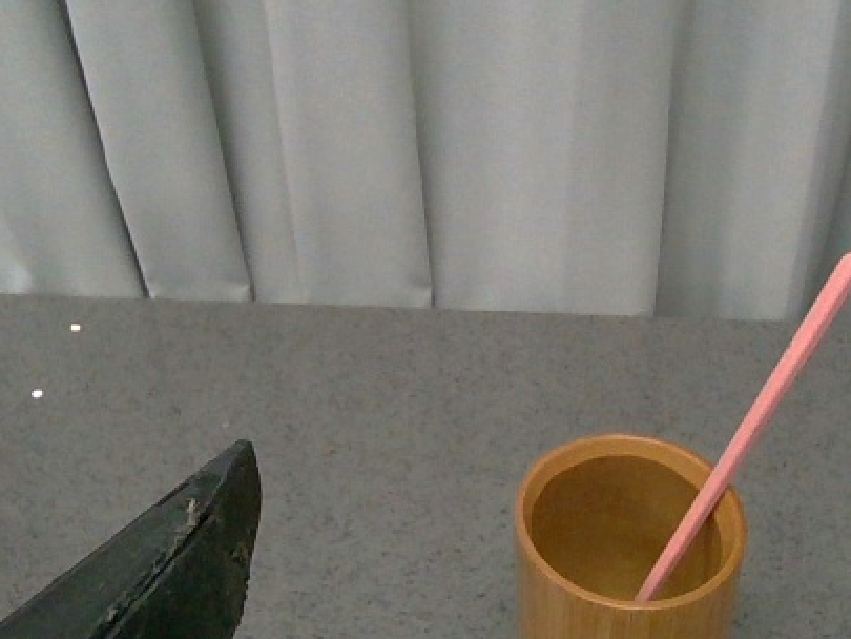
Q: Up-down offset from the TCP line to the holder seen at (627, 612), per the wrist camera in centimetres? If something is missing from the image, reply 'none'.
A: 15.8 centimetres down
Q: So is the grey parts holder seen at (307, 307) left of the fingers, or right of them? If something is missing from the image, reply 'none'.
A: none
